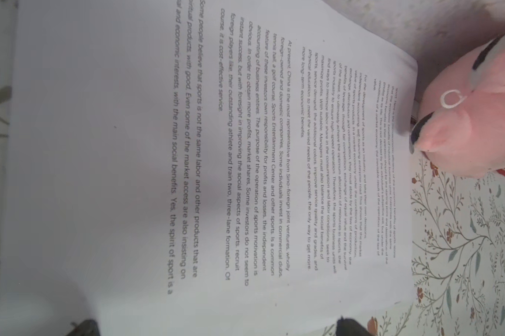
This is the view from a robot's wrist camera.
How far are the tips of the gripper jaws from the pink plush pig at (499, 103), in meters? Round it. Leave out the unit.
0.25
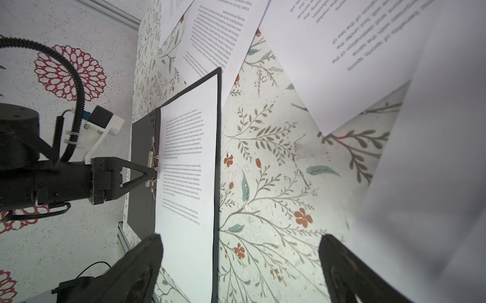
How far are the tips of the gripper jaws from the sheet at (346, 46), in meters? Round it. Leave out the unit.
0.14
